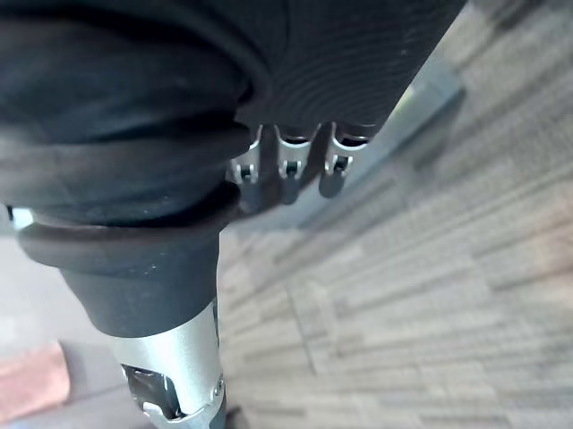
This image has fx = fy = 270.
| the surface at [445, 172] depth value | 54.5 centimeters. |
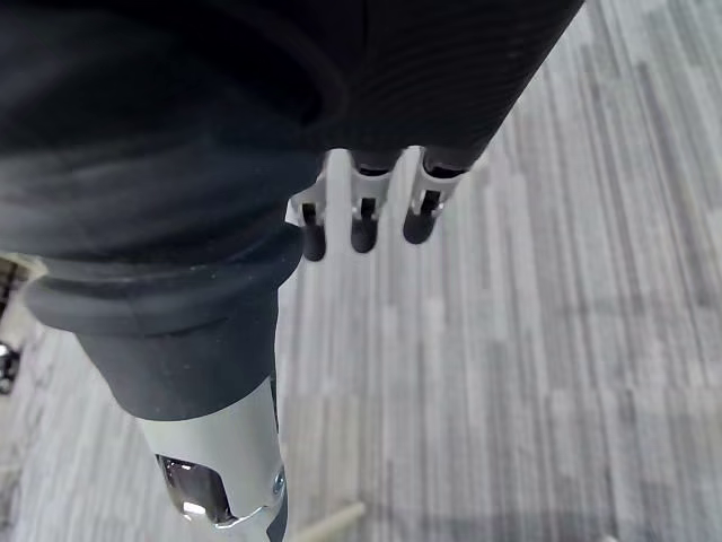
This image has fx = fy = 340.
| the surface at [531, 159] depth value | 69.1 centimeters. |
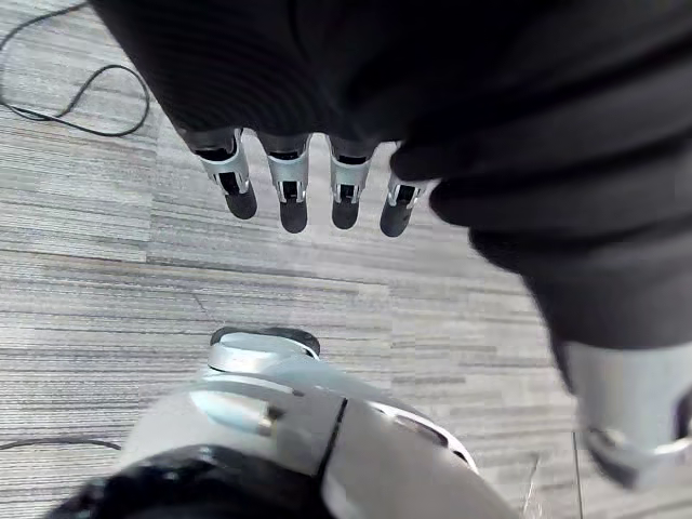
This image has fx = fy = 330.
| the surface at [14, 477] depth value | 43.5 centimeters. |
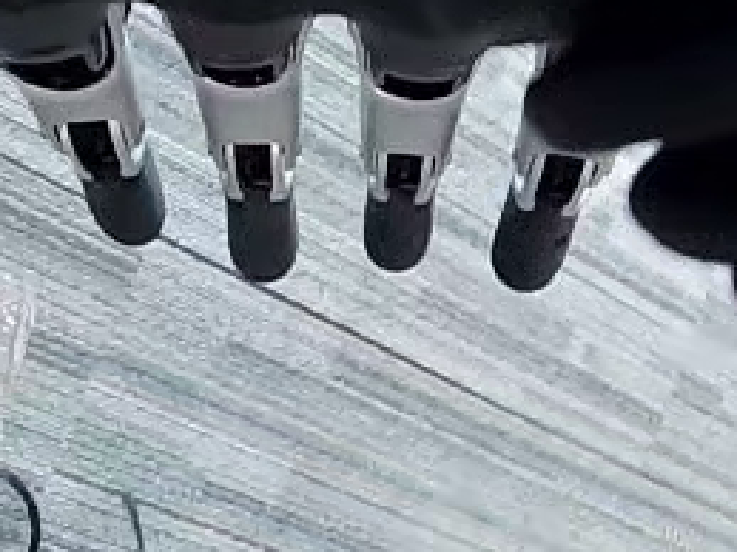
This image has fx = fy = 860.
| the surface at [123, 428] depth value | 61.3 centimeters. |
